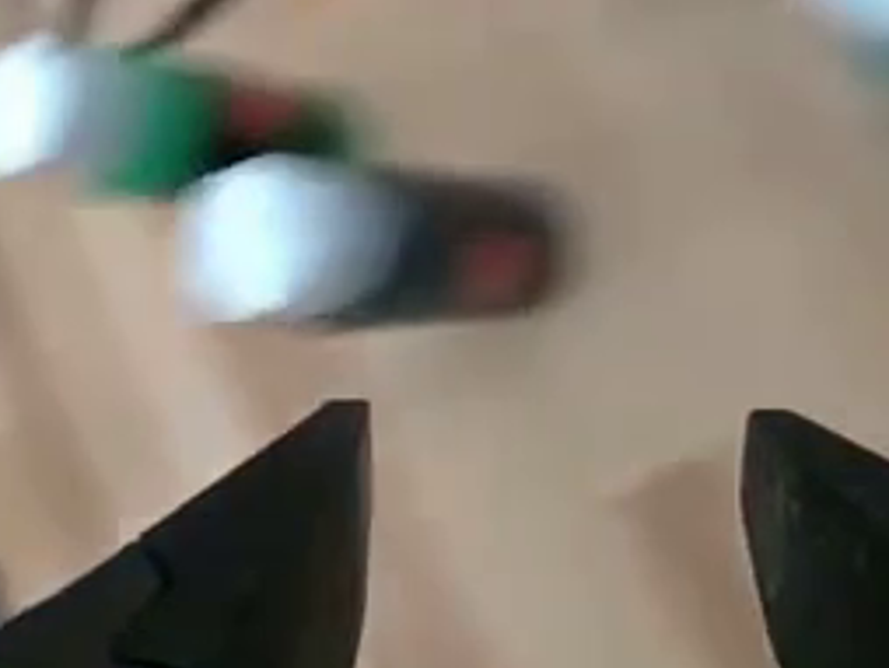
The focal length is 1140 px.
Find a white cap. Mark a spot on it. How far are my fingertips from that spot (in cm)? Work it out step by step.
Where the fingertips would meet: pixel (565, 450), depth ~ 10.9 cm
White cap: pixel (288, 218), depth ~ 18.6 cm
Ahead = object depth - fingertip depth = 18.6 - 10.9 = 7.7 cm
Right of the fingertips ~ -3.8 cm
Down from the fingertips ~ -2.5 cm
Distance = sqrt(ahead**2 + right**2 + down**2) = sqrt(7.7**2 + (-3.8)**2 + (-2.5)**2) = 8.9 cm
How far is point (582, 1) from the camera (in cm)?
27.0
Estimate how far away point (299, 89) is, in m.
0.31
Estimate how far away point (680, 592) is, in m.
0.26
